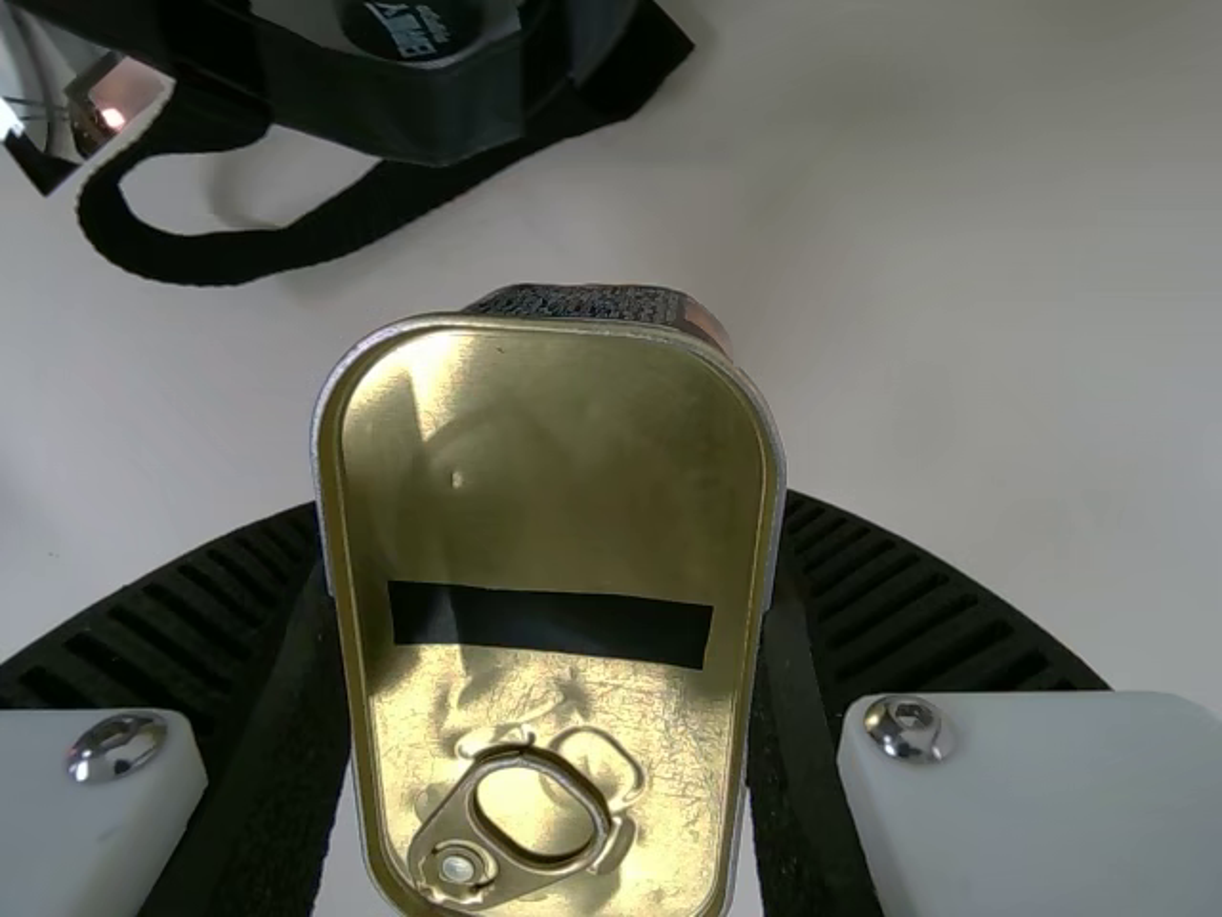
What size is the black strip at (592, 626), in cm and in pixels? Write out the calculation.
True span ≈ 4.0 cm
Edges: (392, 610), (708, 636)
Span in pixels = sqrt((708 - 392)^2 + (636 - 610)^2) = 317 px
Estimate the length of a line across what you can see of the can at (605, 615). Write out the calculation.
True span ≈ 5.3 cm
Edges: (340, 615), (760, 615)
Span in pixels = 760 - 340 = 420 px
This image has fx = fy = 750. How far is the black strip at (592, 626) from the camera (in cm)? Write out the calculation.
Depth = focal length * true span / span in pixels = 750 * 4.0 / 317 = 9.5 cm
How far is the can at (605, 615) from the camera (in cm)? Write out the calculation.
Depth = focal length * true span / span in pixels = 750 * 5.3 / 420 = 9.5 cm
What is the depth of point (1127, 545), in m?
0.240
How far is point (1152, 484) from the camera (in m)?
0.237
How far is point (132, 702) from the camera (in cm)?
7.2
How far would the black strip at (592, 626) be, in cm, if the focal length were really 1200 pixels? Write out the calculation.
Depth = focal length * true span / span in pixels = 1200 * 4.0 / 317 = 15.1 cm
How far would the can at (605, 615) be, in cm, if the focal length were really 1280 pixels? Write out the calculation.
Depth = focal length * true span / span in pixels = 1280 * 5.3 / 420 = 16.2 cm
